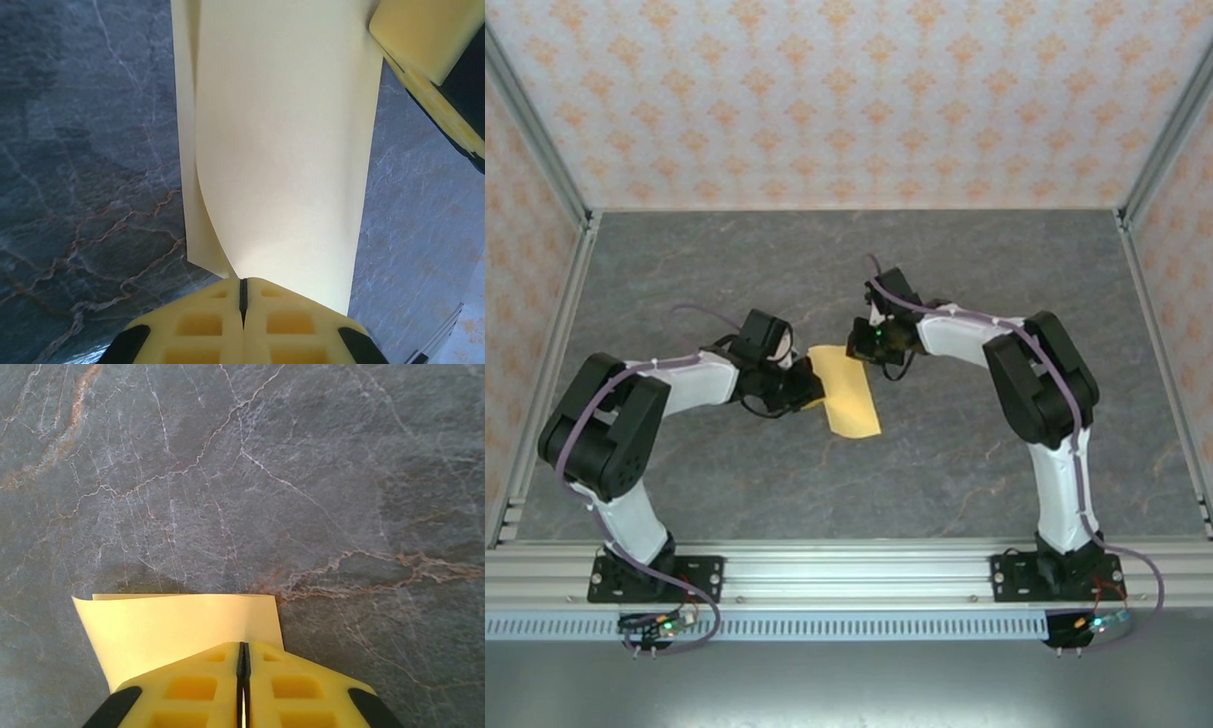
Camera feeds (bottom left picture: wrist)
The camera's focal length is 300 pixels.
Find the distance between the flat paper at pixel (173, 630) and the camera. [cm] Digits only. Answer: 11.0
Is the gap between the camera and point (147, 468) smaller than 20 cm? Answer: yes
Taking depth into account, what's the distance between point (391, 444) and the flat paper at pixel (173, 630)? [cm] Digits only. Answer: 9.1
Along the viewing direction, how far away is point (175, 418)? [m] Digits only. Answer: 0.098
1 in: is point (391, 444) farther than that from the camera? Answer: yes
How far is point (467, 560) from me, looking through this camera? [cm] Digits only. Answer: 6.2
